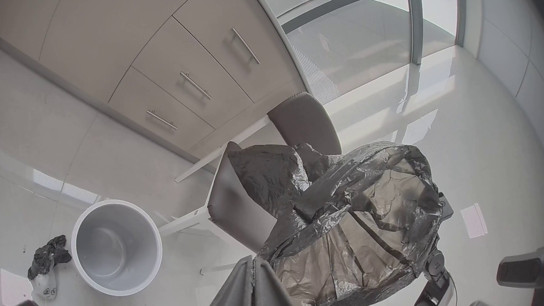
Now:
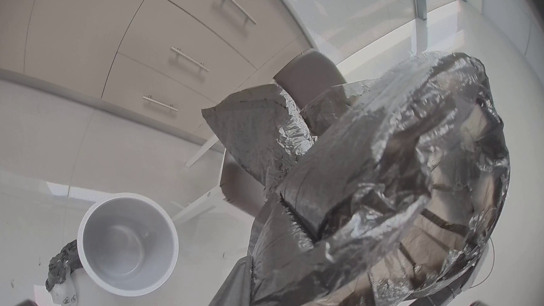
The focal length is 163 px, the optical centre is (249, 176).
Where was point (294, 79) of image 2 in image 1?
[285, 118]
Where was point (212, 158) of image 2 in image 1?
[202, 177]
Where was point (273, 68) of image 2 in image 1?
[268, 103]
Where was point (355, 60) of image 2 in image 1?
[350, 97]
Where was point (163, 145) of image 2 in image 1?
[157, 158]
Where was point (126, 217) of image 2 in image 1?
[115, 221]
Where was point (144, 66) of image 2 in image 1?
[152, 84]
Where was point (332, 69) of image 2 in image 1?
[321, 114]
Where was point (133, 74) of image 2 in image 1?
[141, 88]
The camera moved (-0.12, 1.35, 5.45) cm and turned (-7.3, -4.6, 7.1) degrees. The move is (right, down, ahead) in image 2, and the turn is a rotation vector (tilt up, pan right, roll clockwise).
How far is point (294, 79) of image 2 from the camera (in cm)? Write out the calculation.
In image 1: (285, 118)
Lens distortion: too large to triangulate
Depth by eye: about 47.7 cm
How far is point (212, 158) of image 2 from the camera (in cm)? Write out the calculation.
In image 1: (202, 177)
Lens distortion: small
Without the rotation = (202, 177) rotated by (7.3, 4.6, -7.1) degrees = (215, 161)
Disparity in x = 215 - 212 = 3 px, too small to triangulate
Depth by eye: about 100.9 cm
